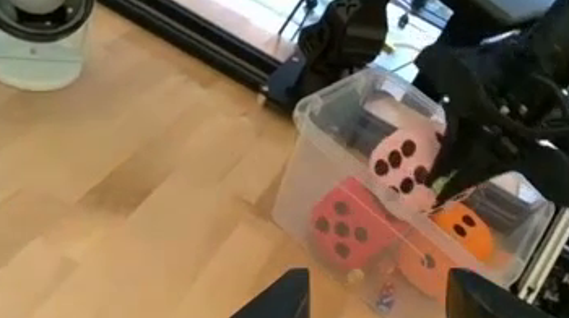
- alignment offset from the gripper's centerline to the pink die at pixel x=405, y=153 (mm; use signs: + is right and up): (71, -84)
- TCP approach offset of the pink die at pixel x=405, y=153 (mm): 430
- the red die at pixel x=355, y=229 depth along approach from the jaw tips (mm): 398
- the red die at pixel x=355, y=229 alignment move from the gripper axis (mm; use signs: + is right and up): (19, -155)
